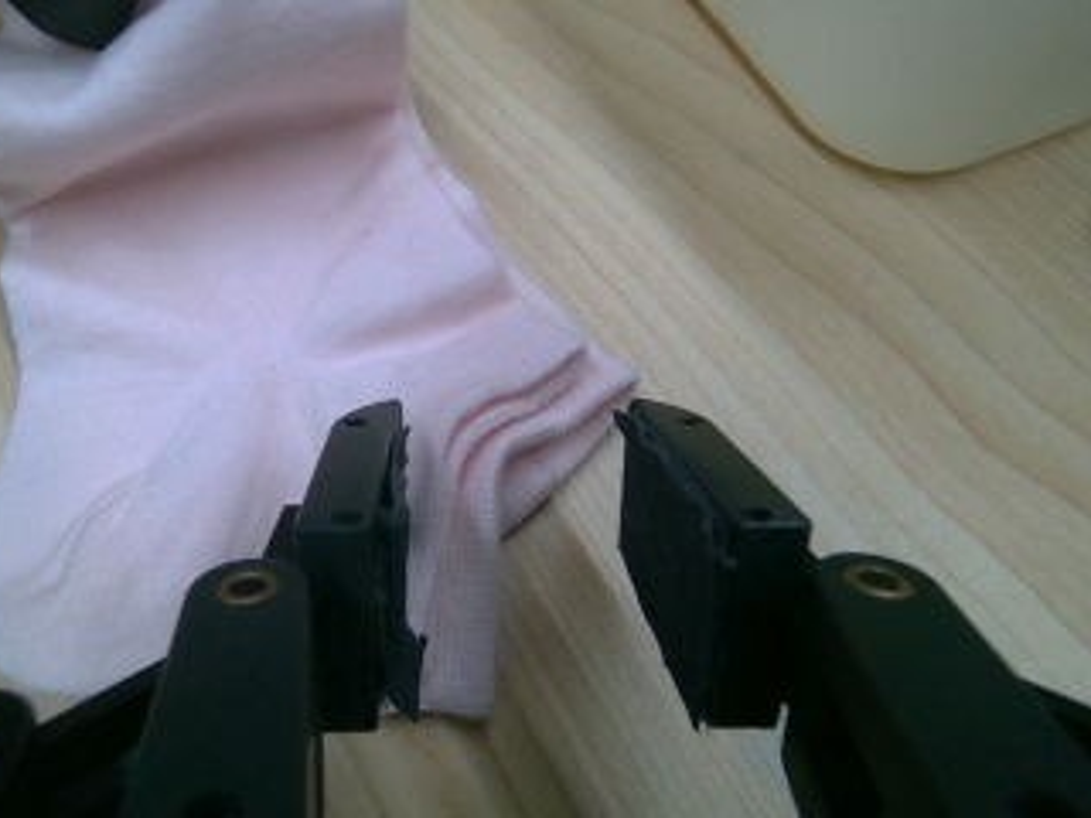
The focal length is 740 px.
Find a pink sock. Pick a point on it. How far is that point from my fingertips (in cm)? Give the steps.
Where the fingertips would meet: pixel (510, 465), depth ≈ 11.2 cm
Pink sock: pixel (260, 277), depth ≈ 12.3 cm
Ahead = object depth - fingertip depth = 12.3 - 11.2 = 1.1 cm
Right of the fingertips ≈ -4.1 cm
Down from the fingertips ≈ -3.0 cm
Straight-line distance = √(ahead² + right² + down²) = √(1.1² + (-4.1)² + (-3.0)²) = 5.2 cm
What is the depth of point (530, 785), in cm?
10.6
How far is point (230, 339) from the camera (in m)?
0.117
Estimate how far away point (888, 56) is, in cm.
13.3
